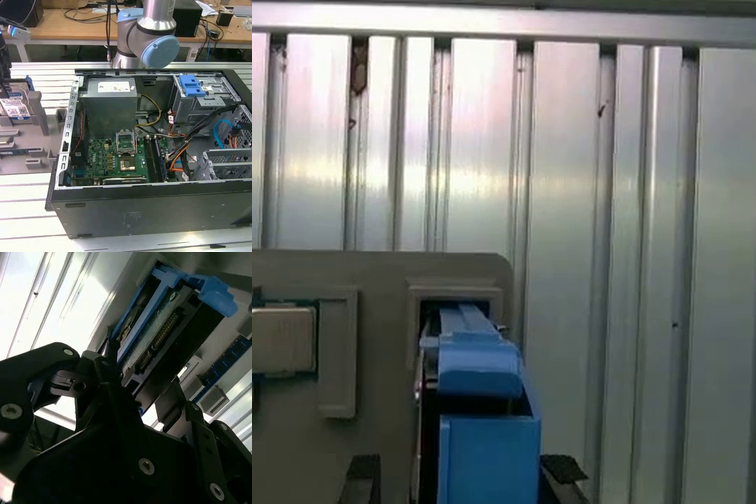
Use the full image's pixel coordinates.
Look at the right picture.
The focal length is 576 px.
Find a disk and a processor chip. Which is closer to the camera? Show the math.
Disk: at (479, 435), depth ≈ 11.7 cm
Processor chip: at (280, 339), depth ≈ 26.0 cm
Compare the depths: 11.7 < 26.0
Answer: disk
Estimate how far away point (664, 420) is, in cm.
27.7
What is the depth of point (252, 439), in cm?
26.9
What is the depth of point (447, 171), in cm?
27.8
